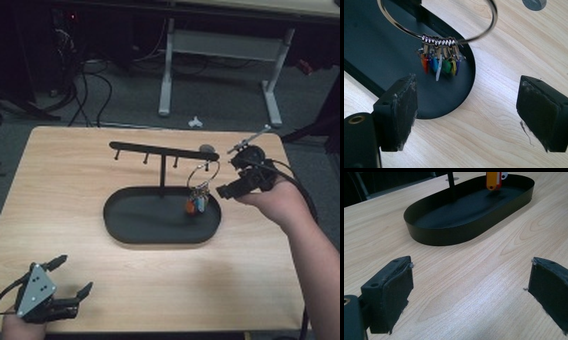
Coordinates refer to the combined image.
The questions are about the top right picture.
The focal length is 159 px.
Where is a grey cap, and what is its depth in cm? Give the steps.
Location: (533, 0)
Opposite edges: (522, 1), (546, 1)
Apparent size = 546 − 522 = 24 px
Real size ≈ 4.9 cm
Depth = focal length × real size ÷ apparent size = 159 × 4.9 ÷ 24 = 32.5 cm
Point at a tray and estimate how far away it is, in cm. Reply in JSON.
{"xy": [355, 36], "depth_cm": 27.4}
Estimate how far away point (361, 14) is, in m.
0.282
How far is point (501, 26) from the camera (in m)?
0.296
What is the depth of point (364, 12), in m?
0.283
